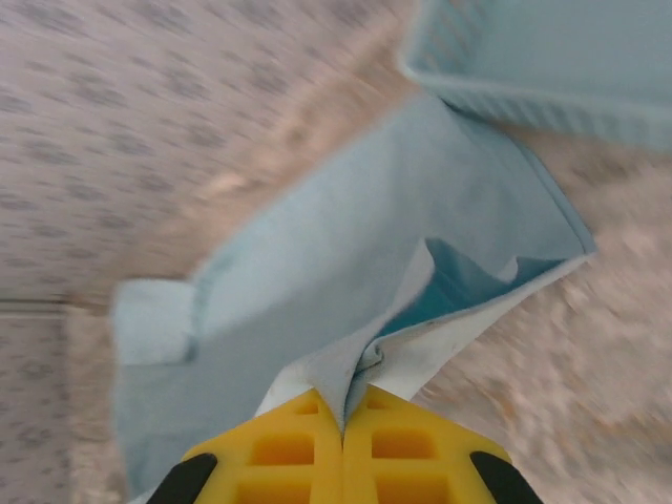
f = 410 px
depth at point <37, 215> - 0.559m
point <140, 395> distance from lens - 0.575m
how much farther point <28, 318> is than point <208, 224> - 0.226m
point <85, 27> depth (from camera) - 0.349m
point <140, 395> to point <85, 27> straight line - 0.460m
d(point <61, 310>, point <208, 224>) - 0.481m
